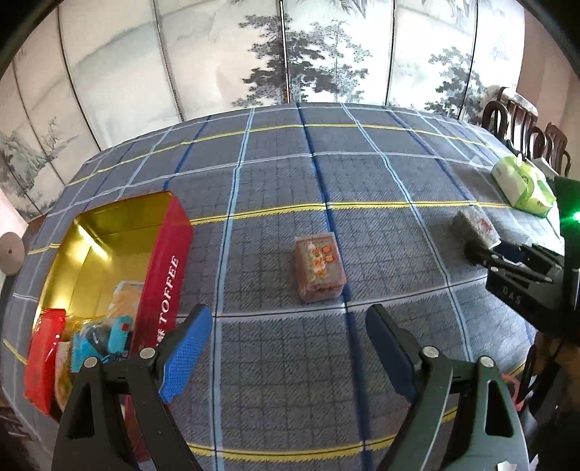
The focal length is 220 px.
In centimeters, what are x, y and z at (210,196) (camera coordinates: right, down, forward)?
(-9.6, -6.1, 25.5)

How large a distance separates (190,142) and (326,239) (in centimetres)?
34.0

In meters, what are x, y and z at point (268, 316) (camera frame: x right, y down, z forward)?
(-0.016, 0.054, 0.164)

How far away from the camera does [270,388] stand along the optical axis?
0.432 feet

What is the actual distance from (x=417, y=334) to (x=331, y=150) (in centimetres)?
26.5

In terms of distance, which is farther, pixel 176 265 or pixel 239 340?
pixel 176 265

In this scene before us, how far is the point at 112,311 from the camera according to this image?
13.5 centimetres

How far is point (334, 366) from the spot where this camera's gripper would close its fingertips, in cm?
6.0

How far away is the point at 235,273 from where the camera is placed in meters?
0.19

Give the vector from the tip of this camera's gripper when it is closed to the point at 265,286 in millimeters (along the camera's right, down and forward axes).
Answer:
(-19, -2, 50)

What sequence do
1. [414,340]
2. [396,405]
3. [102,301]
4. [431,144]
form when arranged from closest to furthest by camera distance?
1. [414,340]
2. [396,405]
3. [102,301]
4. [431,144]

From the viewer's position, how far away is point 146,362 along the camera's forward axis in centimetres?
6.2

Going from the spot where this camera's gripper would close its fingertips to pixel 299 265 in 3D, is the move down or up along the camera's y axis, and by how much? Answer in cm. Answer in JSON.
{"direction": "up", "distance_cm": 2.0}

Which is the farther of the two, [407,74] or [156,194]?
[407,74]

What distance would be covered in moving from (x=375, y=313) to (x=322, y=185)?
185 mm

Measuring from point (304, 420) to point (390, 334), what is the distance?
93 millimetres

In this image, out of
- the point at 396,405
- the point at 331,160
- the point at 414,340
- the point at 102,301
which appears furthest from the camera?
the point at 331,160

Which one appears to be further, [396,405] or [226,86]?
[226,86]

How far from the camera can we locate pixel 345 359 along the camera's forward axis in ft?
0.46

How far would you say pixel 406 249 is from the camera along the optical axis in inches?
7.63

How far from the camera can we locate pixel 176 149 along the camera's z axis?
350mm

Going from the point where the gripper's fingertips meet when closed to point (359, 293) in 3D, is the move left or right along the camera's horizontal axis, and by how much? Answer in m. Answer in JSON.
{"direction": "right", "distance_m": 0.057}

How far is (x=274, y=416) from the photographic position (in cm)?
11.9

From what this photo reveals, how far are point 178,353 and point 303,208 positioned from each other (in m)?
0.19

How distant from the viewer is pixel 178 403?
12.3 cm

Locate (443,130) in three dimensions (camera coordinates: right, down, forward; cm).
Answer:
(36.5, -27.4, 38.0)

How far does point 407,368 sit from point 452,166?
36.5 cm
